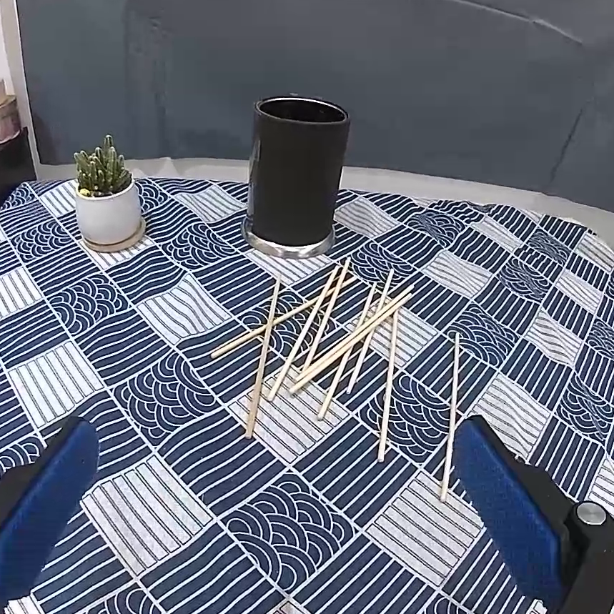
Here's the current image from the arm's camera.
### Seen from the camera, which is farther off, the tall black holder or the grey cloth?
The grey cloth

### What does the tall black holder measure across in cm?
10.0 centimetres

